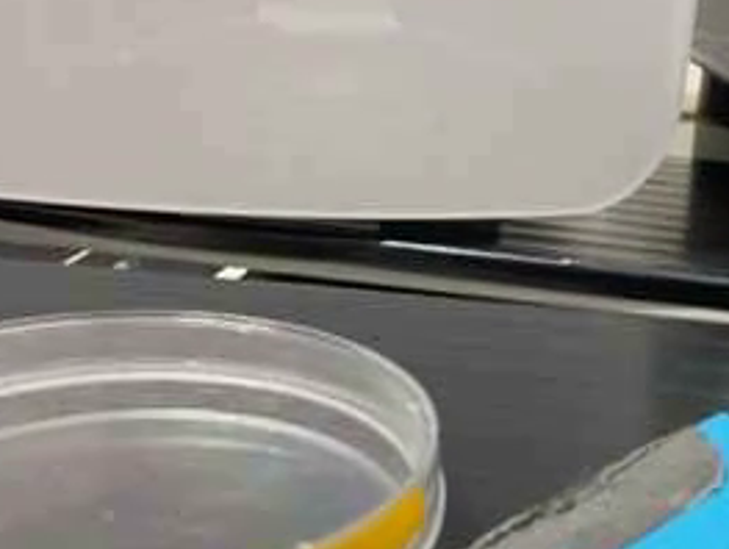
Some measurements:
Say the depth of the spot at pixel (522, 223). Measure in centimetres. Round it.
42 centimetres
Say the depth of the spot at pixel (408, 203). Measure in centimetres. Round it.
40 centimetres
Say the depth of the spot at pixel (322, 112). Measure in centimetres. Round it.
40 centimetres
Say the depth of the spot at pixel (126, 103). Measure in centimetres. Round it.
41 centimetres
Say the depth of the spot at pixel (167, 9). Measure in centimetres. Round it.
39 centimetres
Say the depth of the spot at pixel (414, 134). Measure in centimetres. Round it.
39 centimetres
